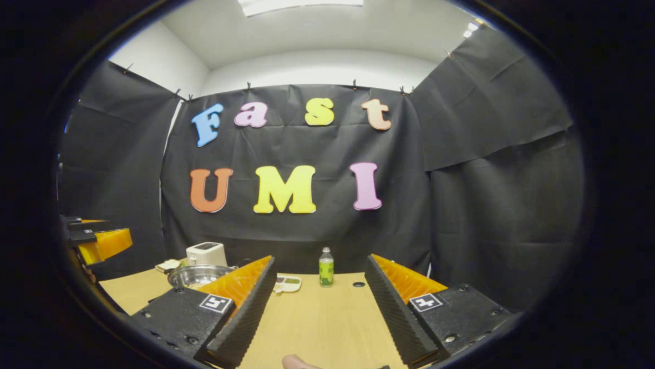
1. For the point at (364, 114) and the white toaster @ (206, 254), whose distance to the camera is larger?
the point at (364, 114)
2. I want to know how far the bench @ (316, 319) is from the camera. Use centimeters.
40.3 cm
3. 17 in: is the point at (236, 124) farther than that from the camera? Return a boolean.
true
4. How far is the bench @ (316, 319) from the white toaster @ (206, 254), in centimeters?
54.2 cm
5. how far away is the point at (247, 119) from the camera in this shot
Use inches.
41.6 in
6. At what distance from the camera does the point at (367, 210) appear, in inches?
39.3 in
